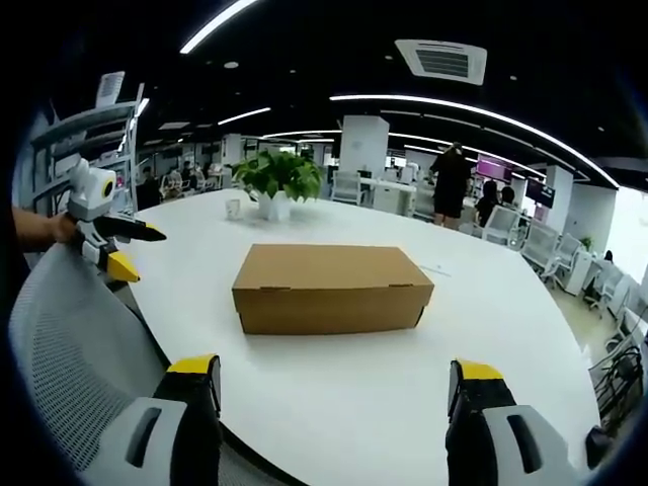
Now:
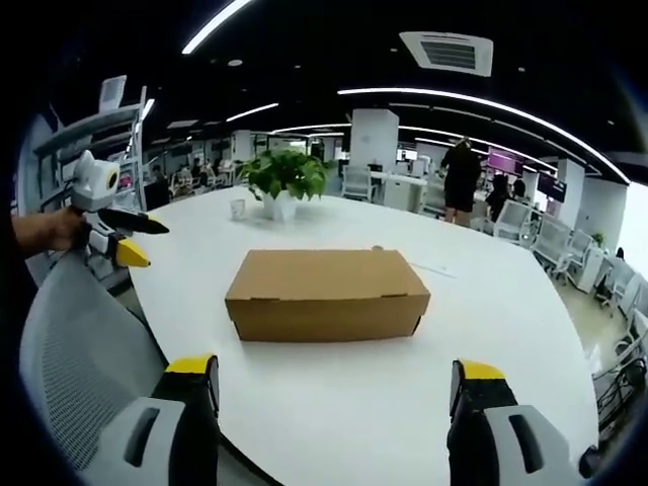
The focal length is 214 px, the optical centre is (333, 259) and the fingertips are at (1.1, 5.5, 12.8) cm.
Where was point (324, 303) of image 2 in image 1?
[331, 292]
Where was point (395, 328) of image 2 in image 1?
[399, 319]
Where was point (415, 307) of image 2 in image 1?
[419, 297]
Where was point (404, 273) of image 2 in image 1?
[407, 266]
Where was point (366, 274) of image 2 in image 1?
[370, 267]
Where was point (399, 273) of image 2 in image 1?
[402, 266]
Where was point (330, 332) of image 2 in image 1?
[335, 324]
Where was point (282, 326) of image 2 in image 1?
[289, 317]
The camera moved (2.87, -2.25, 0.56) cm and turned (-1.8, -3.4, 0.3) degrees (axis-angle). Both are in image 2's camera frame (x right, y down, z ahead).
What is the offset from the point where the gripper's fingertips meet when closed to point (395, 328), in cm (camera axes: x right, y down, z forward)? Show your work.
Match in image 1: (399, 319)
Lens distortion: small
With the camera's turn undone = (399, 319) rotated by (1.8, 3.4, -0.3) degrees = (413, 313)
Disparity in x = 413 − 395 = 18 px
Pixels from centre = 413 − 333 = 80 px
Depth = (focal length × move right − pixels from centre × move ahead) ÷ disparity = (214 × 2.87 − 80 × 0.56) ÷ 18 = (614.18 − 44.8) ÷ 18 = 569.38 ÷ 18 = 31.6 cm
Right of the camera ≈ 9.8 cm
Down from the camera ≈ 10.8 cm
From the fingertips = (right, down, depth) − fingertips = (9.8, 10.8, 31.6) − (1.1, 5.5, 12.8) = (8.7, 5.3, 18.8) cm
Between the fingers? no
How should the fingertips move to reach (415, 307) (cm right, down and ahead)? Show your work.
Match in image 1: (419, 297)
Lens distortion: small
With the camera's turn undone = (419, 297) rotated by (1.8, 3.4, -0.3) degrees = (434, 291)
Disparity in x = 434 − 415 = 19 px
Pixels from centre = 434 − 333 = 101 px
Depth = (focal length × move right − pixels from centre × move ahead) ÷ disparity = (214 × 2.87 − 101 × 0.56) ÷ 19 = (614.18 − 56.56) ÷ 19 = 557.62 ÷ 19 = 29.3 cm
Right of the camera ≈ 12.1 cm
Down from the camera ≈ 6.9 cm
From the fingertips = (right, down, depth) − fingertips = (12.1, 6.9, 29.3) − (1.1, 5.5, 12.8) = (11.0, 1.4, 16.5) cm
Between the fingers? no
